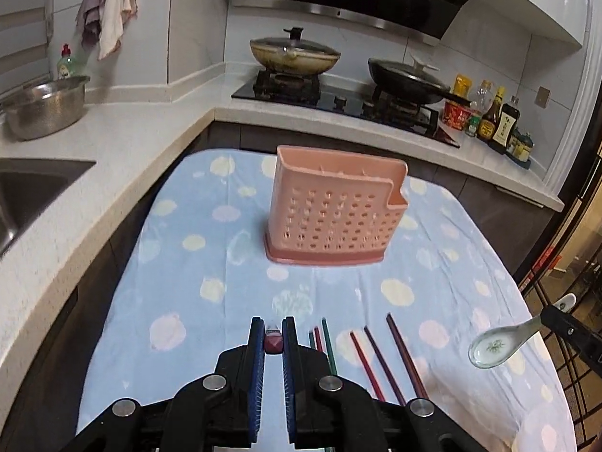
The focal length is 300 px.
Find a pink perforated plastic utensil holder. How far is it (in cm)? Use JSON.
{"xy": [337, 210], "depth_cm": 35.2}
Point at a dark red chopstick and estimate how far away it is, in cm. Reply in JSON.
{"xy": [398, 395], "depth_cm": 27.6}
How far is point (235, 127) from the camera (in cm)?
76.9
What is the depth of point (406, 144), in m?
0.727
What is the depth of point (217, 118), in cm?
74.4
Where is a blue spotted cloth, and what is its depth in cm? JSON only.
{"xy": [198, 275], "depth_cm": 36.6}
